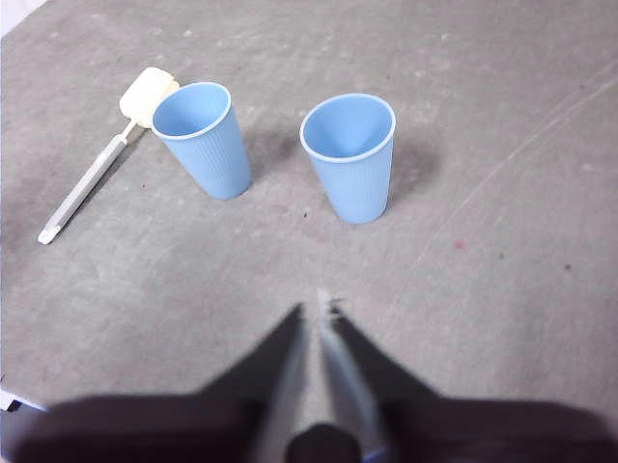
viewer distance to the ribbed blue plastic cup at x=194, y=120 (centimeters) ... 46.9
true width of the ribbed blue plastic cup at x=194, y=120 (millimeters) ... 73
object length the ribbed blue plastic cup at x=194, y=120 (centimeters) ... 12.0
